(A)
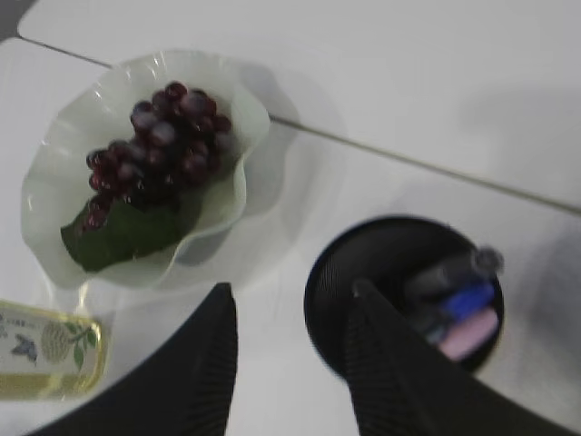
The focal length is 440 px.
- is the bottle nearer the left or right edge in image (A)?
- left
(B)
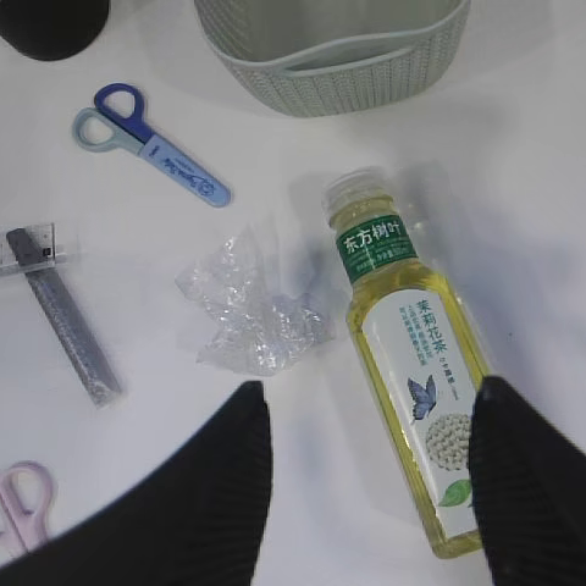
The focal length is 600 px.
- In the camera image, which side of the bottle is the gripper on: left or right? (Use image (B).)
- left
